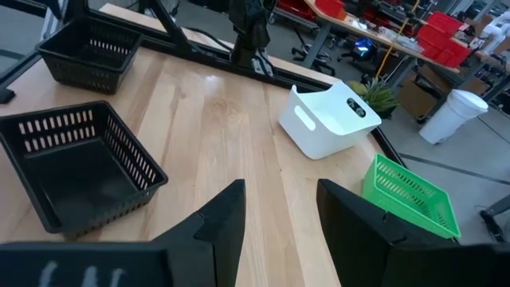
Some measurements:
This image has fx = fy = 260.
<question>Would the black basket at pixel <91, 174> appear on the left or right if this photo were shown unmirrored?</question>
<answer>Left</answer>
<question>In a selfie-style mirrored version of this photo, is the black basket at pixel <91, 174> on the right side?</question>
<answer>Yes</answer>
